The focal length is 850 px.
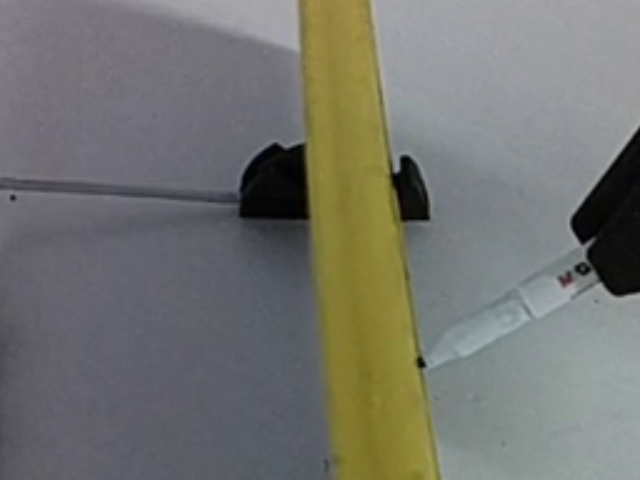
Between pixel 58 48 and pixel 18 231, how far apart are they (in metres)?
0.102

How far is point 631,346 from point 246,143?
17.8cm

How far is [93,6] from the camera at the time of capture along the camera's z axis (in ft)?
1.289

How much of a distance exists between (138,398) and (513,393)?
0.133 m

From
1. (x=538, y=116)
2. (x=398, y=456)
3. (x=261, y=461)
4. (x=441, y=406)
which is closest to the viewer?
(x=398, y=456)

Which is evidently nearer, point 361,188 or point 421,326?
point 361,188

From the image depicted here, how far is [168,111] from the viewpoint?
0.358 m

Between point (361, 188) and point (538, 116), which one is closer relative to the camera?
point (361, 188)

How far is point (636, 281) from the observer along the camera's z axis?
190 mm

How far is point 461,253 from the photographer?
33.5 cm

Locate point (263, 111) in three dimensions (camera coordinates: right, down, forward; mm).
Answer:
(-25, -55, 366)

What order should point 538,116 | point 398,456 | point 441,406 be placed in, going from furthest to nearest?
point 538,116, point 441,406, point 398,456

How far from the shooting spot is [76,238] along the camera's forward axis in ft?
1.028

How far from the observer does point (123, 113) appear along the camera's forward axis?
0.355 metres

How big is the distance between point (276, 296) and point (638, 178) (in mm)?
154

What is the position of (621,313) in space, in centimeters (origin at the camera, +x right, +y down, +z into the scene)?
(12.2, 2.9, 33.0)

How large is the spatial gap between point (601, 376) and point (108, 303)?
18.6 centimetres

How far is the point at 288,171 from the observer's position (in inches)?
12.78

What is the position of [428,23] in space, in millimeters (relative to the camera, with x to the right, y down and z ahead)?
(52, -110, 421)

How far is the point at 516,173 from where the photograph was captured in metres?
0.367

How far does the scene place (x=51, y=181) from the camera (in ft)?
1.076
